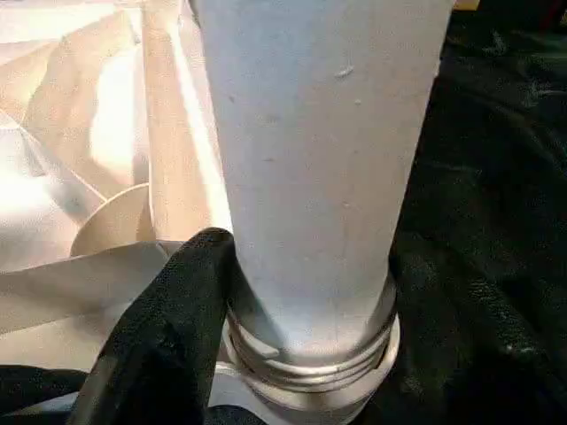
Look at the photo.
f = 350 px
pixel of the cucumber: Not in this picture.
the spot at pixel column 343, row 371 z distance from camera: 0.094 m.
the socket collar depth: 0.094 m.
